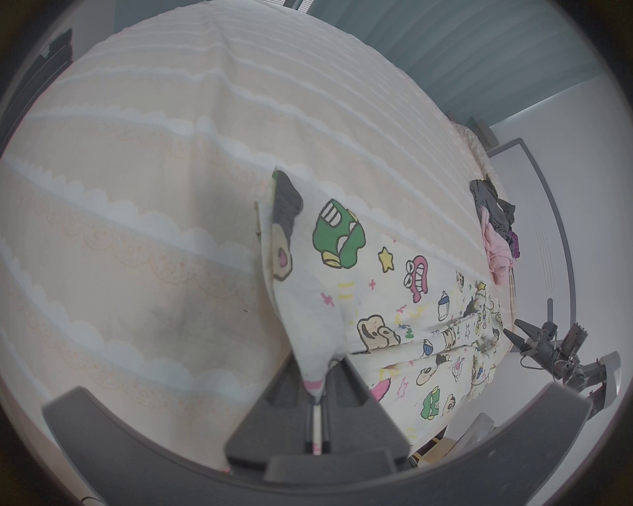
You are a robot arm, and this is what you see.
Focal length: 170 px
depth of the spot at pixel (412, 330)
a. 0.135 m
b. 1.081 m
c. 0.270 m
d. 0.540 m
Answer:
a
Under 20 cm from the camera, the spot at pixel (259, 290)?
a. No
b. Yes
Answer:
b
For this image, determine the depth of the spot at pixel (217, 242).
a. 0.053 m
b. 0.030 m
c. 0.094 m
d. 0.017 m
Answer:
c
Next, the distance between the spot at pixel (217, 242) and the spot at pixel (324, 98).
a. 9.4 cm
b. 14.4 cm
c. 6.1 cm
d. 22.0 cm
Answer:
d
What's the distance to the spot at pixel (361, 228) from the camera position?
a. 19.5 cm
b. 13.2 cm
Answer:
b
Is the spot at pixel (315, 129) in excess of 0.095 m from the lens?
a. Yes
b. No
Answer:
a
